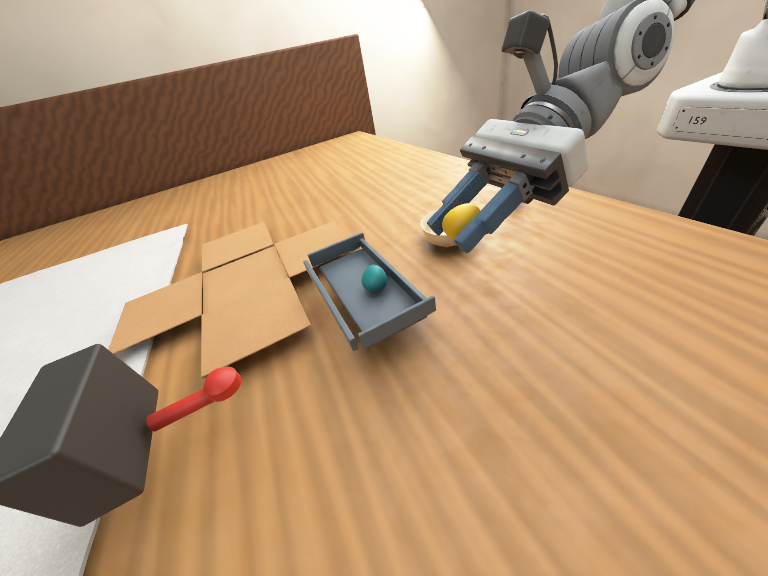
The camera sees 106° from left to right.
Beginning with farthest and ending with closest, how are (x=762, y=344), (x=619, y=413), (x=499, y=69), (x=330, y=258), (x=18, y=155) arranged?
(x=499, y=69), (x=18, y=155), (x=330, y=258), (x=762, y=344), (x=619, y=413)

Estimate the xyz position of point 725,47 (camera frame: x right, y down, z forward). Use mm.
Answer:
(1614, -1137, 1358)

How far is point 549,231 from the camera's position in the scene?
55.8 centimetres

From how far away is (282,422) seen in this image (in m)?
0.351

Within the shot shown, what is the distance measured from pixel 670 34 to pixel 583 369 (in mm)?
327

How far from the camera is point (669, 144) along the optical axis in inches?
65.91

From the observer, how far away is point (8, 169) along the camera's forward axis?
3.576 feet

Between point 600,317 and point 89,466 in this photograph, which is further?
point 600,317

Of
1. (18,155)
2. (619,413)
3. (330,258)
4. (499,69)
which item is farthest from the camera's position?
(499,69)

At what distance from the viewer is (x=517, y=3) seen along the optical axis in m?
2.072

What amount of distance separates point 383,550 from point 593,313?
37.5 centimetres

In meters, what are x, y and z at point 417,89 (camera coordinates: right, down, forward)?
(0.248, -1.468, 2.125)

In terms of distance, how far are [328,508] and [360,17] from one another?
93.61 inches

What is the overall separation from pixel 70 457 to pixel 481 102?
297.2cm

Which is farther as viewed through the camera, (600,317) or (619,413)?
(600,317)

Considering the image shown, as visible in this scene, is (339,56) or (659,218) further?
(339,56)

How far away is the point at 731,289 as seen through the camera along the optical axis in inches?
15.14

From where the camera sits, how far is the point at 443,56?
2.091 meters

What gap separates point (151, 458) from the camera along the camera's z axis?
0.345m

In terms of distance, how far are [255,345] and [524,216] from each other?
22.72 inches

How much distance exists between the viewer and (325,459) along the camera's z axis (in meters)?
0.310

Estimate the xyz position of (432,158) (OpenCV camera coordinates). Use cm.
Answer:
(17.1, -45.8, 101.5)

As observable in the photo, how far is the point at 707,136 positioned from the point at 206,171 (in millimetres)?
1735
